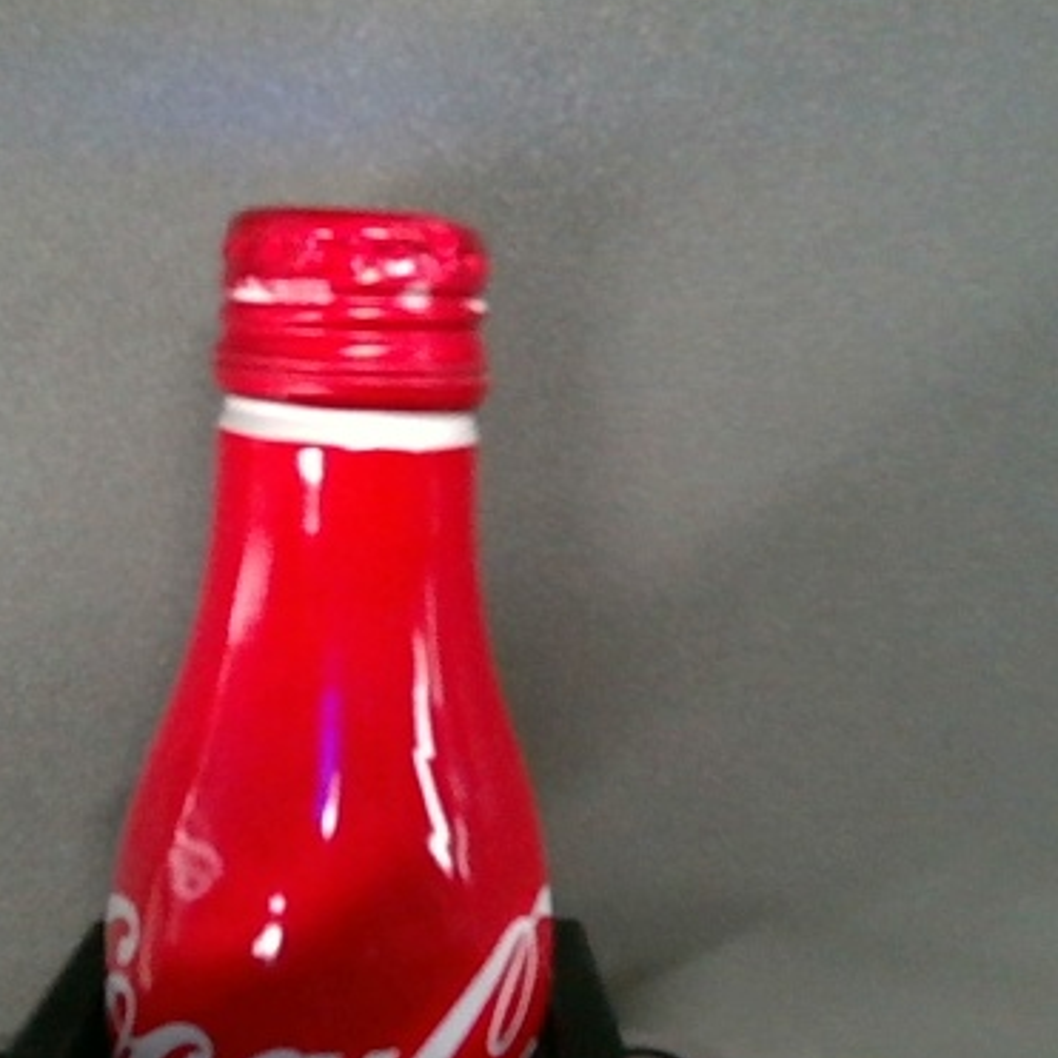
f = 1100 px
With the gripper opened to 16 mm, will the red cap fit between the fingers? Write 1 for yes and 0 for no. 0
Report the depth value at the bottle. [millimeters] 110
